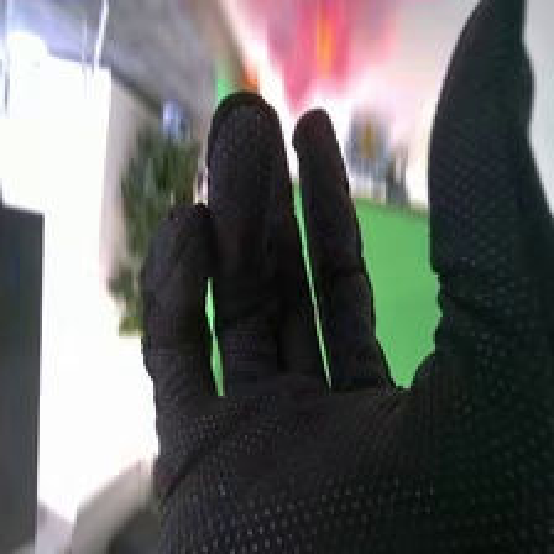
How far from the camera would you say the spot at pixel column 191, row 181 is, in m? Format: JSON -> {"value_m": 2.62}
